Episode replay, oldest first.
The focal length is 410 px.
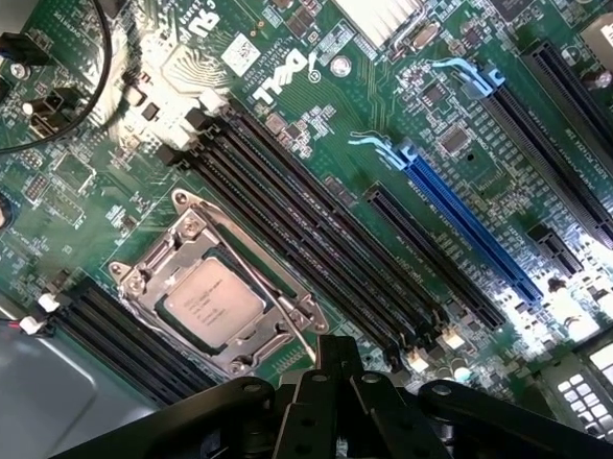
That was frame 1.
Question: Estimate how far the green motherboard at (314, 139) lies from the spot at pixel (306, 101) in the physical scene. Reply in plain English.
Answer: The vector from the spot at pixel (306, 101) to the green motherboard at (314, 139) has a length of 16 millimetres.

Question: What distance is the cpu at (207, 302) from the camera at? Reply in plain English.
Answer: The depth of the cpu at (207, 302) is 204 millimetres.

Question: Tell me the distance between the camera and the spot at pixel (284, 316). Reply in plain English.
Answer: The spot at pixel (284, 316) lies at roughly 199 millimetres from the camera.

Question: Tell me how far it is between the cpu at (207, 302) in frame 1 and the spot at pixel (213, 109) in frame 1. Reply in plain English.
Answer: The straight-line distance between the cpu at (207, 302) in frame 1 and the spot at pixel (213, 109) in frame 1 is 95 millimetres.

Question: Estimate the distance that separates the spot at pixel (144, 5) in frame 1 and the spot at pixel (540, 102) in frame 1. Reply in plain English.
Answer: Going straight from the spot at pixel (144, 5) in frame 1 to the spot at pixel (540, 102) in frame 1 covers 165 millimetres.

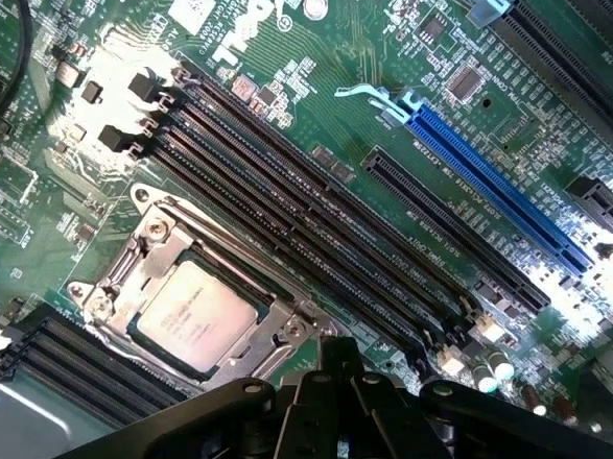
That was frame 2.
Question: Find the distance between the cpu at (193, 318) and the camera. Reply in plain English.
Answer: The camera depth at the cpu at (193, 318) is 169 millimetres.

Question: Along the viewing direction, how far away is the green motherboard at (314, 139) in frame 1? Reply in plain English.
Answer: The distance between the lens and the green motherboard at (314, 139) in frame 1 is 179 millimetres.

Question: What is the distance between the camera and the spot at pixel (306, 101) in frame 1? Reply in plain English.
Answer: The camera depth at the spot at pixel (306, 101) in frame 1 is 174 millimetres.

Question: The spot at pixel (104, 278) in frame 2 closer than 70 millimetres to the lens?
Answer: No

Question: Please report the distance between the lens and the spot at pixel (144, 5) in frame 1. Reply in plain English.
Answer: The range from the camera to the spot at pixel (144, 5) in frame 1 is 167 millimetres.

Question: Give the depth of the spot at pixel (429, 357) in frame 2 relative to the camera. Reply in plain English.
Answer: The spot at pixel (429, 357) in frame 2 is at a depth of 167 millimetres.

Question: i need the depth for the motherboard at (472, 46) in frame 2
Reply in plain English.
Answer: Looking through the camera, the motherboard at (472, 46) in frame 2 is about 137 millimetres away.

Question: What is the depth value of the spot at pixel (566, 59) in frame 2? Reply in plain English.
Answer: The z-distance from the camera to the spot at pixel (566, 59) in frame 2 is 128 millimetres.

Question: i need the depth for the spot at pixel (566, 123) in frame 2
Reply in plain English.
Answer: From where the picture was taken, the spot at pixel (566, 123) in frame 2 is about 144 millimetres away.

